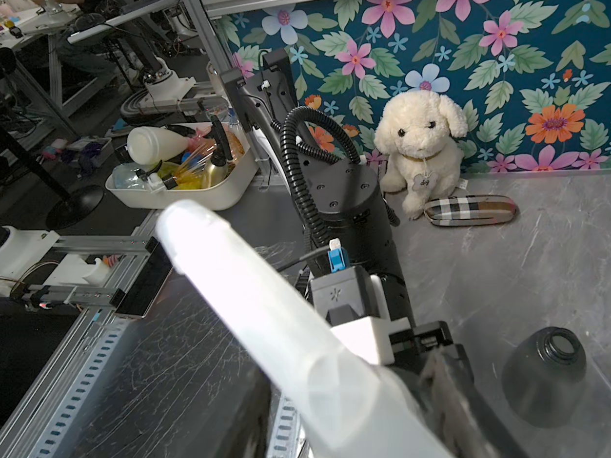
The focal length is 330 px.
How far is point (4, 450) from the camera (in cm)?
52.1
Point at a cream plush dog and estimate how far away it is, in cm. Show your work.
Position in the image: (424, 117)
Edges: (406, 216), (428, 90)
Span in pixels = √((428 - 406)² + (216 - 90)²) = 128 px
Actual span ≈ 22.8 cm
Distance from the camera = focal length · actual span / span in pixels = 330 · 22.8 / 128 = 58.8 cm
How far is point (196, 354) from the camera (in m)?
0.559
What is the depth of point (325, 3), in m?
0.564
